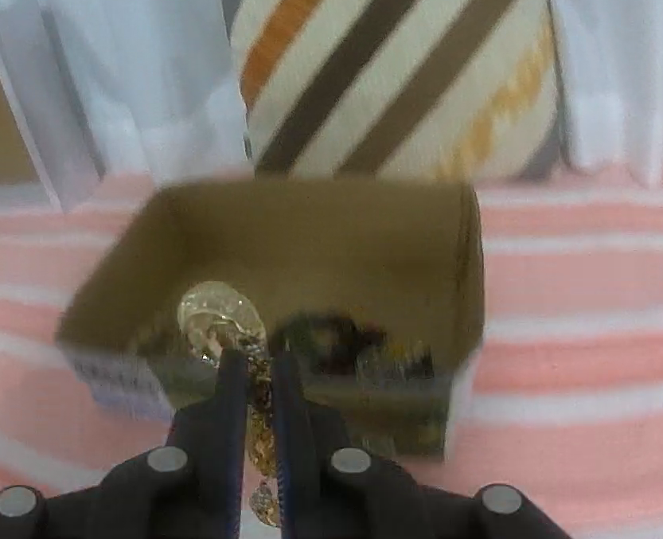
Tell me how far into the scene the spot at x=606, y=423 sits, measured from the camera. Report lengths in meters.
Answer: 0.29 m
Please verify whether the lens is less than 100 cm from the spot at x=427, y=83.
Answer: yes
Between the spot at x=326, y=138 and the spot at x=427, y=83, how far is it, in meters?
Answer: 0.13 m
